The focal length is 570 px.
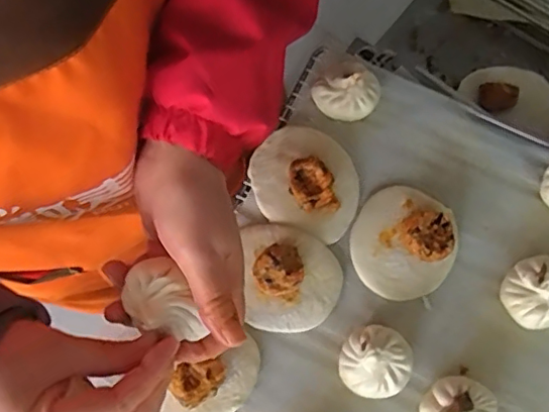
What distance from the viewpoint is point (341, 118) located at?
51.1 centimetres

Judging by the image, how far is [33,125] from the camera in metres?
0.28

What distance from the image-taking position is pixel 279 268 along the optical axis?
1.491ft

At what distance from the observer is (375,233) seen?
489mm

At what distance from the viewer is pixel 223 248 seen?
333 mm

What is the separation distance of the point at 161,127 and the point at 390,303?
251 millimetres

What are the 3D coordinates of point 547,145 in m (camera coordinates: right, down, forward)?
(0.246, -0.054, 0.513)

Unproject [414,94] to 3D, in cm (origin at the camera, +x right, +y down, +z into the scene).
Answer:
(13.1, -10.4, 53.3)

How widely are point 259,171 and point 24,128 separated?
0.25m

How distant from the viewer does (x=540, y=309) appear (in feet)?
1.45

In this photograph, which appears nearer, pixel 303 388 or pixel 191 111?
pixel 191 111

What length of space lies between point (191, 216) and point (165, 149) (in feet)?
0.14

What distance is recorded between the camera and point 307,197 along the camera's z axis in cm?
47.8

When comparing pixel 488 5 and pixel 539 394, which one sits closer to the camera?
pixel 539 394

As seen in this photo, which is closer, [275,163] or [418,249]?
[418,249]

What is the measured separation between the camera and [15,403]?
0.29m

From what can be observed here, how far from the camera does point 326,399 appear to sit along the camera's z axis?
1.514 feet

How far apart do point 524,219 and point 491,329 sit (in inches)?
3.93

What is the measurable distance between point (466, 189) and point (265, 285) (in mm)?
199

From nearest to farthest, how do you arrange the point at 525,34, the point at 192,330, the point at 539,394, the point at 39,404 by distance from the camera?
1. the point at 39,404
2. the point at 192,330
3. the point at 539,394
4. the point at 525,34

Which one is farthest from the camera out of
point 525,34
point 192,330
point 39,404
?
point 525,34

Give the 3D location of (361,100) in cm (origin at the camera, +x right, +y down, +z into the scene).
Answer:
(7.6, -9.2, 49.7)

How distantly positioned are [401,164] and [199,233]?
25.1cm
